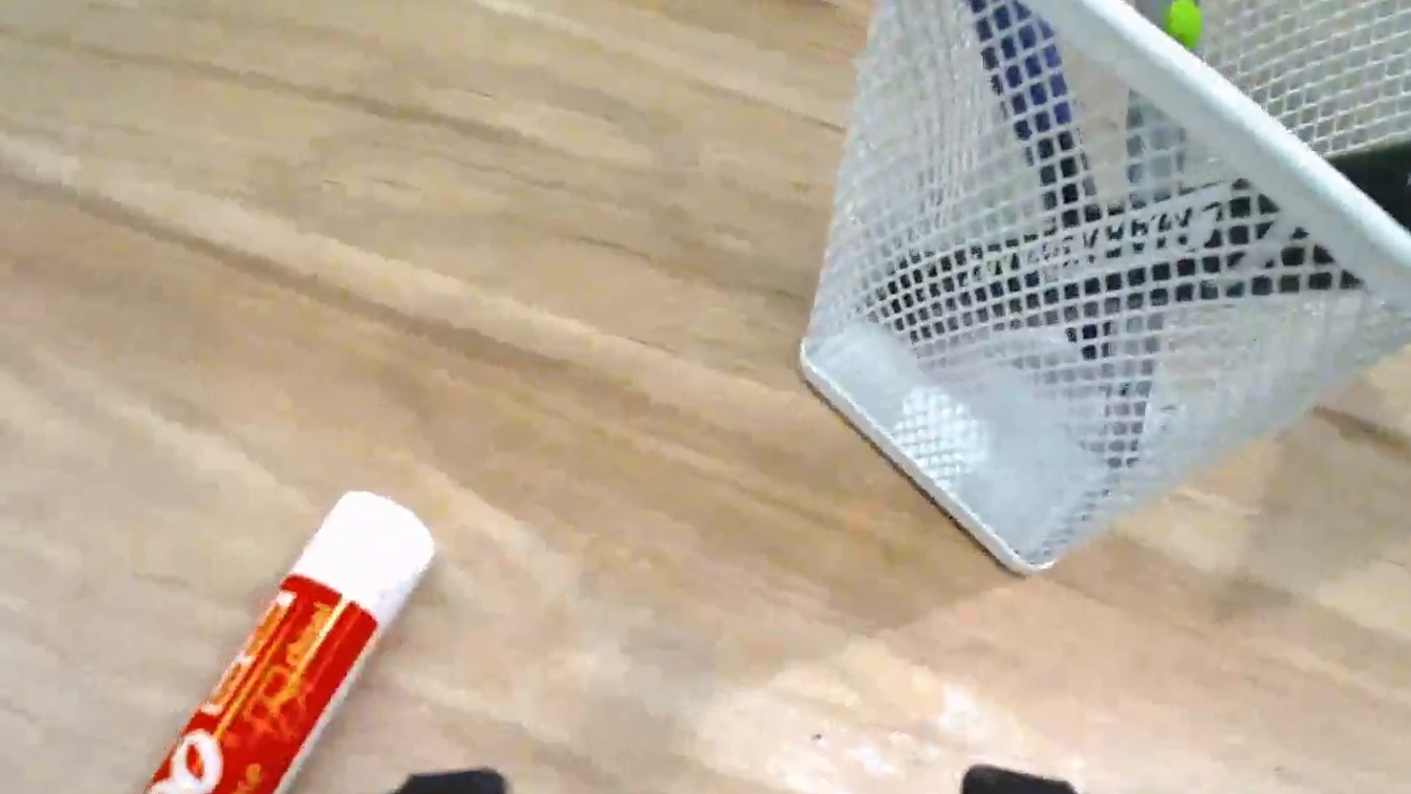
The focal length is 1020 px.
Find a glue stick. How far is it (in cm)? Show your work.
Pixel: (278, 702)
Opposite edges: (216, 684), (311, 747)
Size in pixels = sqrt((311 - 216)^2 + (747 - 684)^2) = 114 px
Actual size ≈ 1.7 cm
Distance = focal length * actual size / size in pixels = 1020 * 1.7 / 114 = 15.2 cm
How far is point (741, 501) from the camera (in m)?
0.200
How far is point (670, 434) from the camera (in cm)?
20.4
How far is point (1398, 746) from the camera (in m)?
0.210
